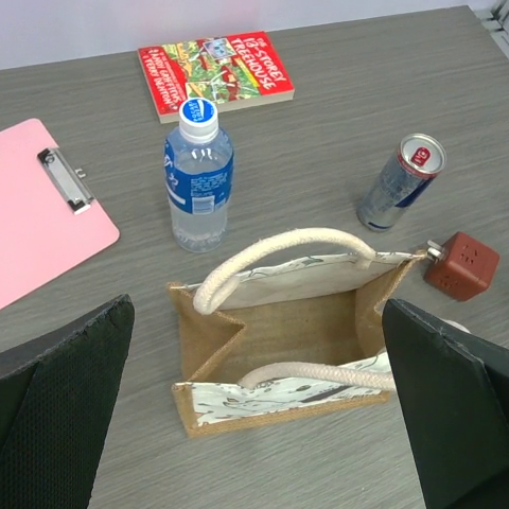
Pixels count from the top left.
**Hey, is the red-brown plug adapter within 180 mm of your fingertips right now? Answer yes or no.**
no

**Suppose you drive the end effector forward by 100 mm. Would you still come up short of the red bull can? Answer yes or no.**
yes

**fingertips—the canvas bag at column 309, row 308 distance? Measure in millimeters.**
338 mm

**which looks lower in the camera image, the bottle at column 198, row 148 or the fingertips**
the fingertips

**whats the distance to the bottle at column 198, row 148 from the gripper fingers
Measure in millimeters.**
225 mm

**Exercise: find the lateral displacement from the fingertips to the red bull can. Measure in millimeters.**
right 154 mm

